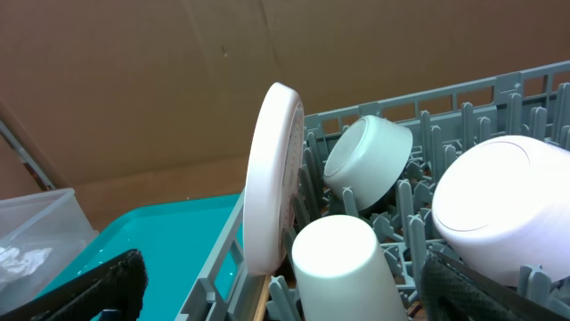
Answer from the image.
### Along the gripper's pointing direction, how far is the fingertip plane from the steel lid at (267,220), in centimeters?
not visible

